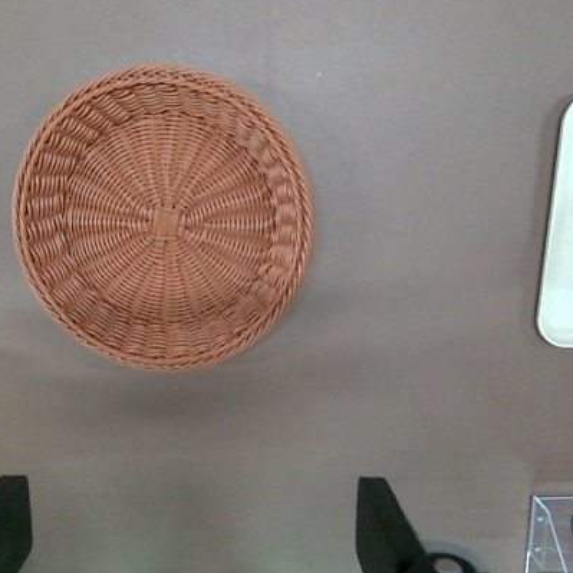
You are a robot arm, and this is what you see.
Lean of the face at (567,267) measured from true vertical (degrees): 90
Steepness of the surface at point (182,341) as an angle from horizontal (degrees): 48
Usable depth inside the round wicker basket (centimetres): 4.4
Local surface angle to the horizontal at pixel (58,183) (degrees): 50
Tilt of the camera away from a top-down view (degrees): 12
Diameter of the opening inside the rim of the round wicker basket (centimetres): 27.5
